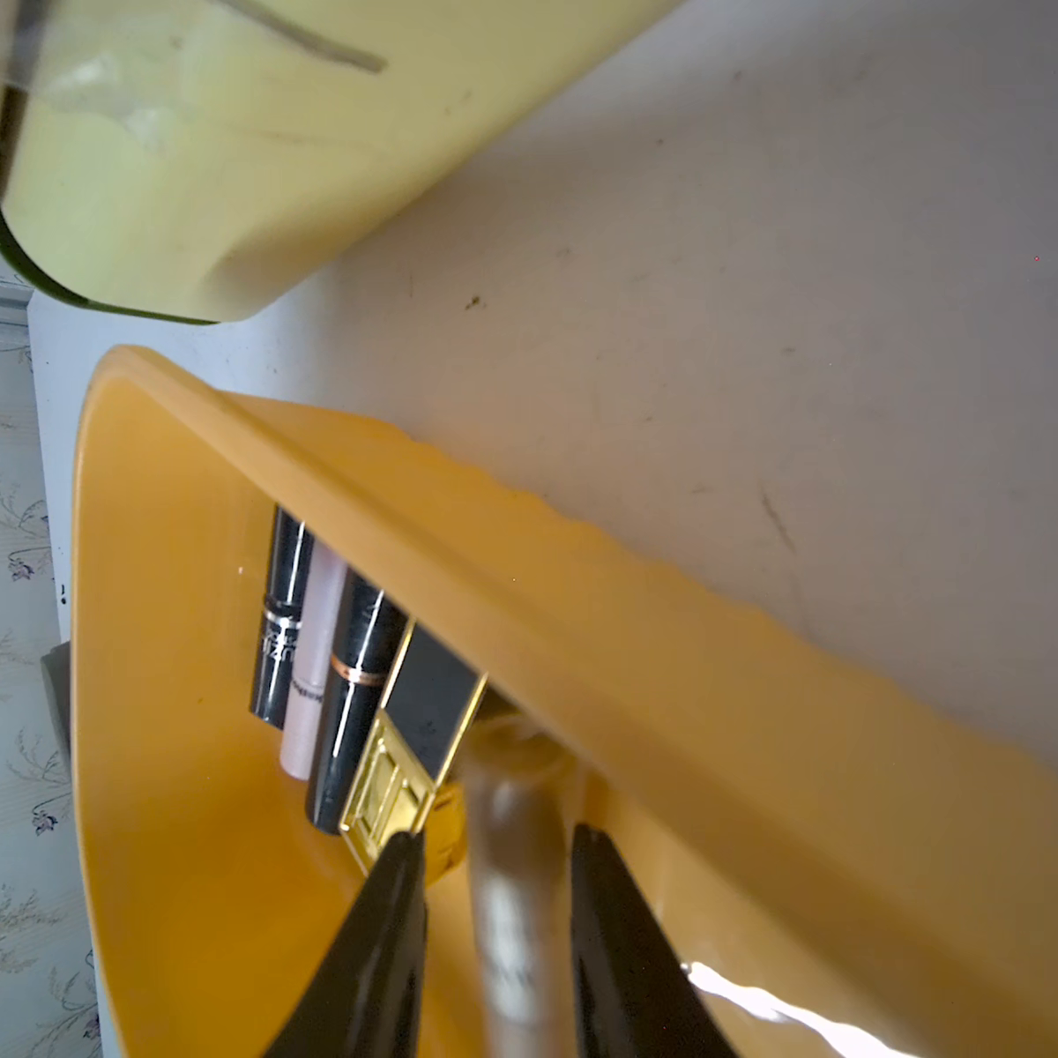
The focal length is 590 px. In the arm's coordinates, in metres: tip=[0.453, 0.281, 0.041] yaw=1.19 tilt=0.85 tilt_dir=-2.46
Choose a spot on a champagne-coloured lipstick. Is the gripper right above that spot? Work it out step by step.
Champagne-coloured lipstick: at (511, 917)
Where the gripper would land: (539, 830)
Error right in the image ≈ -0.005 m
Error up in the image ≈ -0.017 m
Image right, in the arm's axes = (cos(yaw), sin(yaw)) = (cos(1.19), sin(1.19)) = (0.372, 0.928)
Image up, in the arm's axes = (-sin(yaw), cos(yaw)) = (-0.928, 0.372)
Move = error right × image right + error up × image up = -0.005 × (0.372, 0.928) + (-0.017) × (-0.928, 0.372) = (0.014, -0.011) m
New position = tip + move = (0.453, 0.281) + (0.014, -0.011) = (0.467, 0.270) m
Length of the move = √(0.014² + (-0.011)²) = 0.018 m
Lined up (within 0.02 m)? 0.018 < 0.02, so yes
